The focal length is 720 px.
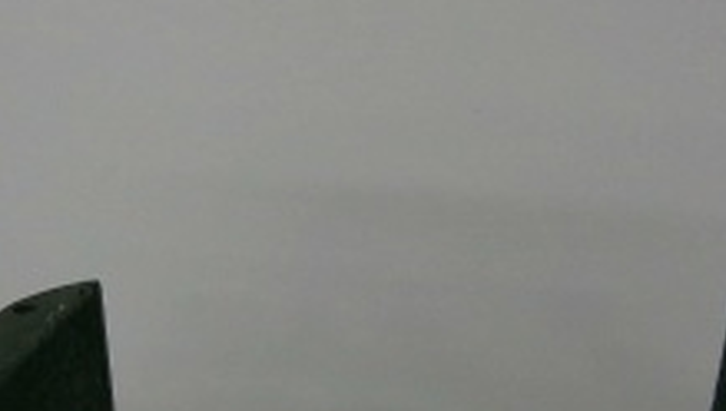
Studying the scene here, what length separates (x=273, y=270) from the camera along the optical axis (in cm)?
16.5

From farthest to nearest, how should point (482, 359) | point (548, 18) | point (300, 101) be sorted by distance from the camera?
point (548, 18), point (300, 101), point (482, 359)

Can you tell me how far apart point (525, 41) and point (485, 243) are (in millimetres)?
79

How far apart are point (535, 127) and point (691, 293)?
60 mm

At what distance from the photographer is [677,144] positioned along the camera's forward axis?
7.45 inches

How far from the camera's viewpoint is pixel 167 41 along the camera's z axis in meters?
0.225

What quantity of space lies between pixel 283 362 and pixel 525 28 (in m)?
0.132

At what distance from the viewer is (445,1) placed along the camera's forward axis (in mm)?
234

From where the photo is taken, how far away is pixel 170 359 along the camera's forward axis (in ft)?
0.490

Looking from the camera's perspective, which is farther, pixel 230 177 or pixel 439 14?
pixel 439 14

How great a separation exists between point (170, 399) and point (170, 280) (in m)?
0.031

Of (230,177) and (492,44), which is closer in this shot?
(230,177)

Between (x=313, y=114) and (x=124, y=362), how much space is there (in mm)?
86

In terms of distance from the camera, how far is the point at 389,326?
0.154 m

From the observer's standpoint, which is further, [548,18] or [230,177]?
[548,18]

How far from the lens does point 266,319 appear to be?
6.13 inches

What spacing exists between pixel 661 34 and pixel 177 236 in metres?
0.152

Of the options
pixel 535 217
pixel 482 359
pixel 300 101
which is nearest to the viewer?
pixel 482 359

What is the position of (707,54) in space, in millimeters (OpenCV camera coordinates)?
(99, -43, 213)

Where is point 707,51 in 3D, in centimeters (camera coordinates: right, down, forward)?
(9.9, -4.4, 21.4)

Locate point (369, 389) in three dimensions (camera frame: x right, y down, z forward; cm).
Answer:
(0.1, 3.8, 14.4)

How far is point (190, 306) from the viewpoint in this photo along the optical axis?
0.158 meters

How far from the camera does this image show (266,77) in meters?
0.212
